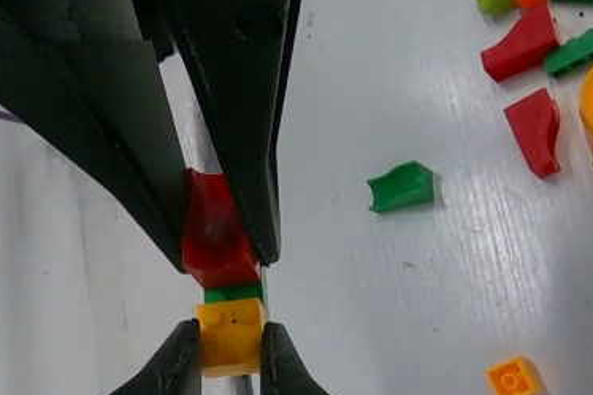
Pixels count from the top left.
Can you confirm whether the small red plastic brick at [533, 38] is narrower than 4 centimeters?
Answer: yes
right or left: to end up in the horizontal centre of the frame, which way does the small red plastic brick at [533, 38] move?
Answer: left
